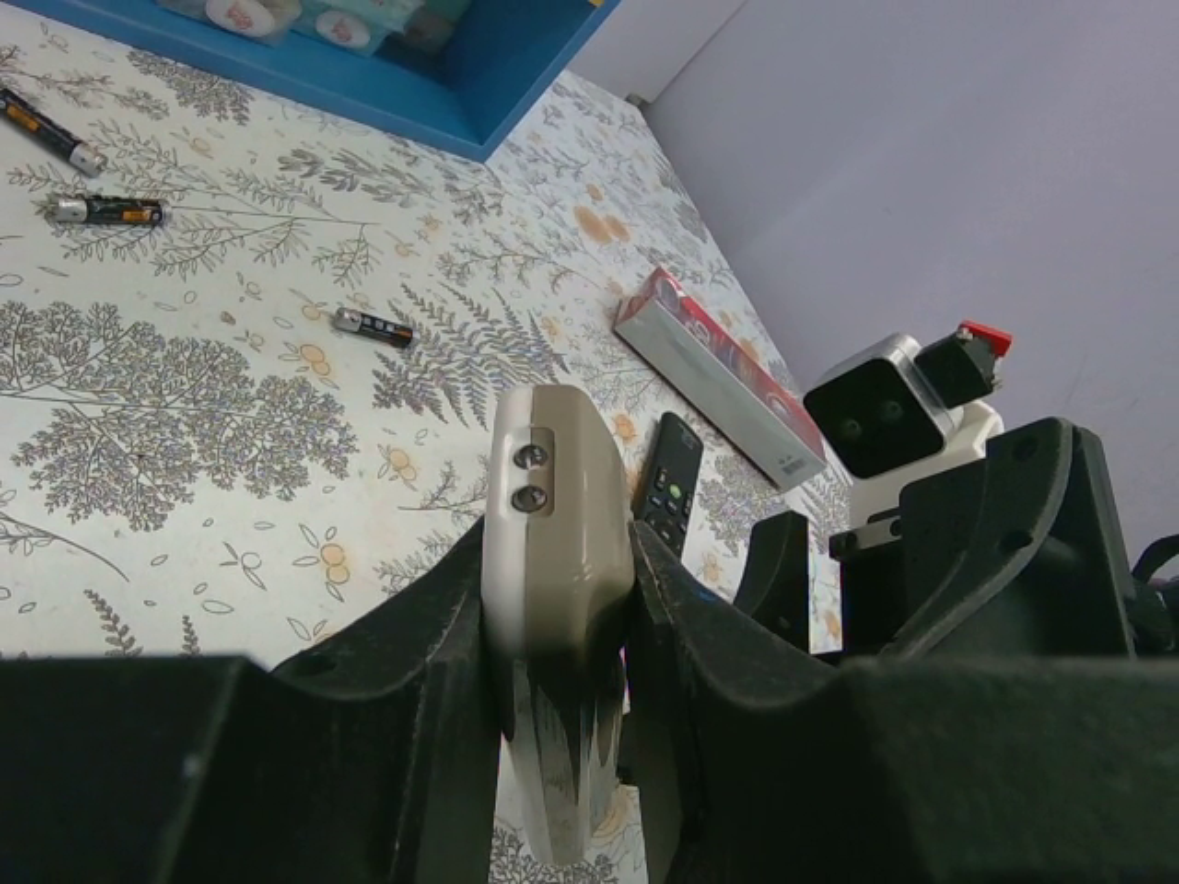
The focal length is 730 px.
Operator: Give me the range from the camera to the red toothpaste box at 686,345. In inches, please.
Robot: Maybe 20.1 inches.
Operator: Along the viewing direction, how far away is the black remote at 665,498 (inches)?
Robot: About 16.9 inches from the camera.
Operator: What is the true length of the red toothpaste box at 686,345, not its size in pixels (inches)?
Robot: I'd say 7.8 inches.
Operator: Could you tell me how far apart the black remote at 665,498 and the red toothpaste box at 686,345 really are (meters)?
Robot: Approximately 0.133 meters.
